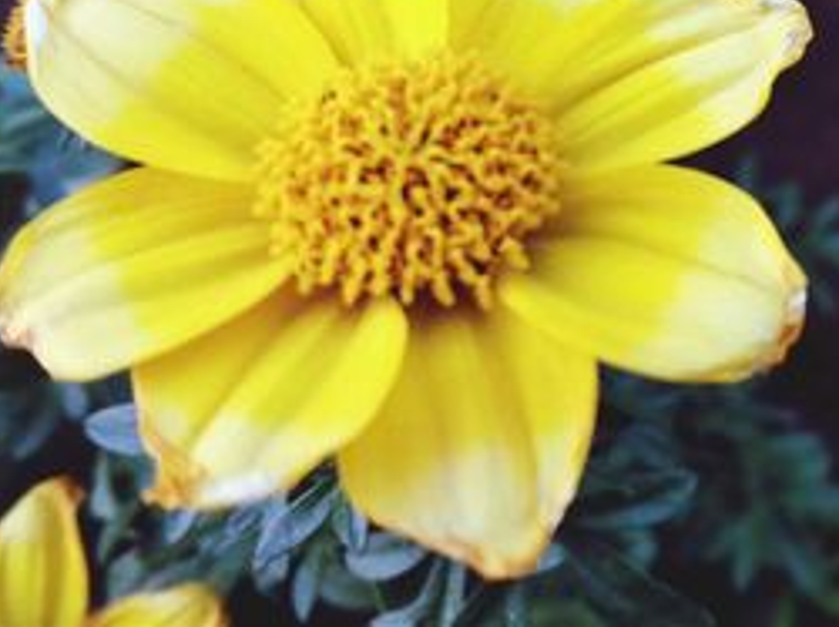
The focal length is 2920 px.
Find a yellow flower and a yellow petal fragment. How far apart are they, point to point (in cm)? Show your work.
Yellow flower: at (401, 202), depth ~ 16.8 cm
Yellow petal fragment: at (169, 58), depth ~ 17.3 cm
Difference in the image plane ~ 1.7 cm
Depth difference = 17.3 - 16.8 = 0.5 cm
Total distance = sqrt(difference in the image plane**2 + depth difference**2) = sqrt(1.7**2 + 0.5**2) = 1.8 cm
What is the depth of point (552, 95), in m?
0.18
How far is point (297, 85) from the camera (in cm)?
17.5
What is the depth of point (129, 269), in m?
0.17
